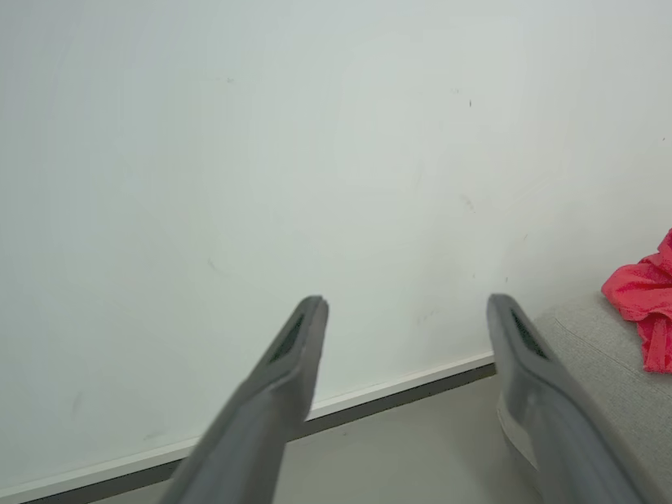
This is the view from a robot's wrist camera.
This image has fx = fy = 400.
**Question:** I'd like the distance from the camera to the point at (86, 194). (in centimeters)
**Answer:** Looks like 50.9 cm.

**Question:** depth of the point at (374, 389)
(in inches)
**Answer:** It's about 30.1 in away.

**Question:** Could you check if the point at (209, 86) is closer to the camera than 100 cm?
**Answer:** Yes.

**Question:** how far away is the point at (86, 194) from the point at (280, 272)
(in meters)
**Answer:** Straight line: 0.258 m.

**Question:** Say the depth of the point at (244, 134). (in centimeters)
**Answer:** Looks like 53.9 cm.

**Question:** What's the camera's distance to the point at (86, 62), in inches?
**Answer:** Approximately 18.4 in.

